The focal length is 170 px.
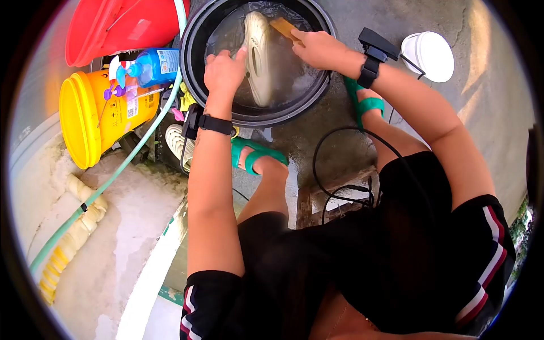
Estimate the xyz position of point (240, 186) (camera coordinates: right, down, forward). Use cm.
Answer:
(-16.2, 8.1, 77.9)

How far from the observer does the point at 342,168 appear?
71.1cm

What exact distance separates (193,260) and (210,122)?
23.2 cm

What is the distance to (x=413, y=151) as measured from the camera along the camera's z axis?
9.30 inches

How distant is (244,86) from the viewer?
462 mm

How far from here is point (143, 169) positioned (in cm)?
65.6

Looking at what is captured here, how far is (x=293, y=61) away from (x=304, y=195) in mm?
516

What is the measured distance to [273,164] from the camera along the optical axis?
60.4cm

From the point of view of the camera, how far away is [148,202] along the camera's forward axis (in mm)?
530

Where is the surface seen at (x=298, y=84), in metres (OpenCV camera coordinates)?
(0.060, -0.221, 0.418)

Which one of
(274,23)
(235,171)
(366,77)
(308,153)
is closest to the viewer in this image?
(366,77)

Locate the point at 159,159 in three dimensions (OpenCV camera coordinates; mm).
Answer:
(-584, -43, 733)

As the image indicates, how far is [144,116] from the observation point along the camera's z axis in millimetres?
510

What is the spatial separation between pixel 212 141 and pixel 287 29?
321mm

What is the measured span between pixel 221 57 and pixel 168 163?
0.634 m

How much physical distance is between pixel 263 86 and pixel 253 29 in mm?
155

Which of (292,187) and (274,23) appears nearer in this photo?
(274,23)

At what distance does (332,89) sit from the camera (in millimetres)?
539

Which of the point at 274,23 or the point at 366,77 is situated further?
the point at 274,23

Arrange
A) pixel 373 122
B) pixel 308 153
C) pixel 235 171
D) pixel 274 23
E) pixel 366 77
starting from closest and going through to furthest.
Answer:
pixel 366 77
pixel 274 23
pixel 373 122
pixel 308 153
pixel 235 171

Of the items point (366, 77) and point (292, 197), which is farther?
point (292, 197)

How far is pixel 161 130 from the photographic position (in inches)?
26.00

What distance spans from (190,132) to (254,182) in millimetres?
490
